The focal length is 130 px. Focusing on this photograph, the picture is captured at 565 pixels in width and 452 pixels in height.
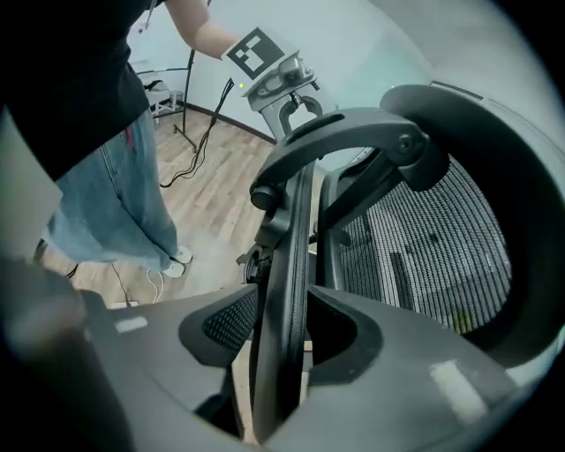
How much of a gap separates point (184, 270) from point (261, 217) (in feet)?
2.541

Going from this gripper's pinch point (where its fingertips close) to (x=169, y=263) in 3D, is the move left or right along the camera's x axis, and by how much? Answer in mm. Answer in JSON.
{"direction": "left", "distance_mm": 701}

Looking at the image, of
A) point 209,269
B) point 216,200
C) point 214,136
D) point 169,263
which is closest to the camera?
point 169,263

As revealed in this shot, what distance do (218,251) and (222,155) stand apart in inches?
43.20

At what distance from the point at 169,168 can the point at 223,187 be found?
598 mm

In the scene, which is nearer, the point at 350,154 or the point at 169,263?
the point at 169,263

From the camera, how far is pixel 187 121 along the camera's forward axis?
136.8 centimetres

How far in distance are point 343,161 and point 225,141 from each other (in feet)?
5.924

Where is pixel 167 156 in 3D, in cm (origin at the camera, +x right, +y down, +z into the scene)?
(-119.2, -68.1, 103.8)

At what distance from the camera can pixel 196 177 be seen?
1.107m

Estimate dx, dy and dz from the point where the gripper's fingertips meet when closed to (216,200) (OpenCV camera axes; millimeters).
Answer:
(-576, -245, 998)

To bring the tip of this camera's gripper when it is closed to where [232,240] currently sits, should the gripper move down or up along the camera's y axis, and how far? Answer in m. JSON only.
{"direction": "down", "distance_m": 0.092}

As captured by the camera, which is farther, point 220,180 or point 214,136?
point 214,136

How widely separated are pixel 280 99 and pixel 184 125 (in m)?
1.620

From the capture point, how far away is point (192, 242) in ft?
2.860

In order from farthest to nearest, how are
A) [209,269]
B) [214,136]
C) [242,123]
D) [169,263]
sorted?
[242,123], [214,136], [209,269], [169,263]

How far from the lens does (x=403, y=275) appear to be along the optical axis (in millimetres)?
510

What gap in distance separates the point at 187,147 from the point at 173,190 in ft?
2.033

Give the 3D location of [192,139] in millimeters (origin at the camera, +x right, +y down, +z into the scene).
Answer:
(-1088, -994, 1268)

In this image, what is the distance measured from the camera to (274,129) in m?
0.179

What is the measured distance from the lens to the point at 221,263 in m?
0.909

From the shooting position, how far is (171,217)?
87.0 cm

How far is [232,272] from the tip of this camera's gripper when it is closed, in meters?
0.946

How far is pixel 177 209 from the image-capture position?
909mm

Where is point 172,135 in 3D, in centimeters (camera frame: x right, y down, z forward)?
(-133.4, -105.7, 116.7)

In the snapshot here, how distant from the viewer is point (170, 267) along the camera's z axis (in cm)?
68.8

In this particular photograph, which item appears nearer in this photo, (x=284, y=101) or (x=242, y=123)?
(x=284, y=101)
